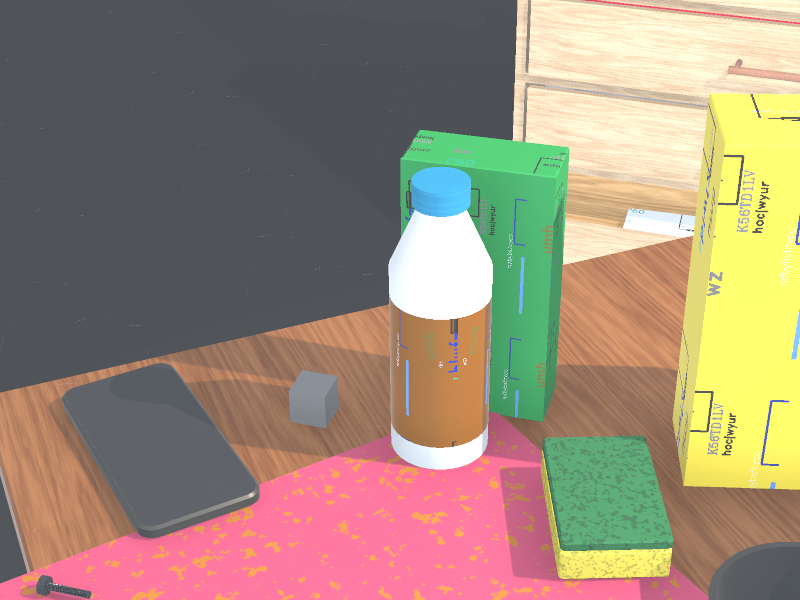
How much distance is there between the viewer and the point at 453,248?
2.377ft

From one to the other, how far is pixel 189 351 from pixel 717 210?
14.06 inches

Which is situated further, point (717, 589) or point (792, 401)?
point (792, 401)

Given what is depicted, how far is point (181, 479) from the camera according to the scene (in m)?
0.77

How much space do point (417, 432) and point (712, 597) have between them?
0.818ft

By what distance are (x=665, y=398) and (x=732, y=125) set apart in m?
0.21

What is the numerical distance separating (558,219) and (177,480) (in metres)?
0.25

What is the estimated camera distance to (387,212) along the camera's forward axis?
8.203ft

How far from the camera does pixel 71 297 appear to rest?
7.449 feet

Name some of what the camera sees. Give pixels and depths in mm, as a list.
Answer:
- sponge (605,508): 720 mm
- phone (159,450): 791 mm

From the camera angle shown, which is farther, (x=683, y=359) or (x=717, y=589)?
(x=683, y=359)

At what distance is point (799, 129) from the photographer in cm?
68.1

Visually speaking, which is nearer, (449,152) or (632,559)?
(632,559)

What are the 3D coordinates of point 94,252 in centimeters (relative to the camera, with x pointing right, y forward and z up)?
(-50.9, 239.1, 7.9)

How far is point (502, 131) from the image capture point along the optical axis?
109.25 inches

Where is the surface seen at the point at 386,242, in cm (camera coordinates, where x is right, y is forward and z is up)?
(-2.3, 241.0, 9.7)

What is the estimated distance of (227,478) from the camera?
0.77 metres

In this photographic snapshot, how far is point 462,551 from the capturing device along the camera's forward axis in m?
0.73
